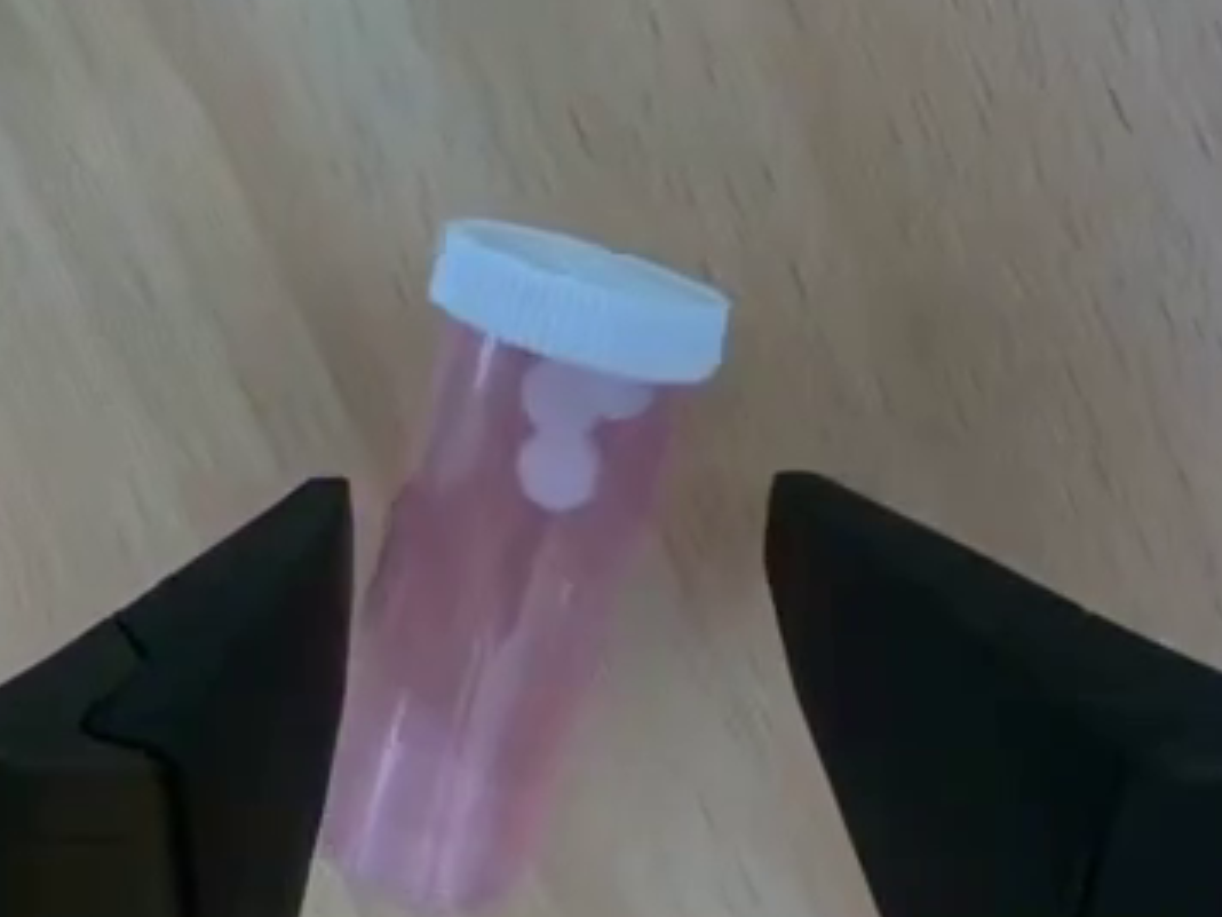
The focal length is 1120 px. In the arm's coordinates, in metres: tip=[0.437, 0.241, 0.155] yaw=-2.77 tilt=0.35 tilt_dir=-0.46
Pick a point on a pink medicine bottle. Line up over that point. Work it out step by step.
Pink medicine bottle: pixel (588, 334)
Going straight down, the gripper lands at: (560, 527)
Gap right in the image ≈ 0.004 m
Gap up in the image ≈ 0.020 m
Image right, in the arm's axes = (cos(yaw), sin(yaw)) = (cos(-2.77), sin(-2.77)) = (-0.932, -0.363)
Image up, in the arm's axes = (-sin(yaw), cos(yaw)) = (0.363, -0.932)
Move = gap right * image right + gap up * image up = 0.004 * (-0.932, -0.363) + 0.020 * (0.363, -0.932) = (0.004, -0.020) m
Goal = tip + move = (0.437, 0.241) + (0.004, -0.020) = (0.441, 0.221) m
Length of the move = sqrt(0.004^2 + (-0.020)^2) = 0.02040 m
Already lined up (within 0.02 m)? 0.02040 >= 0.02, so no
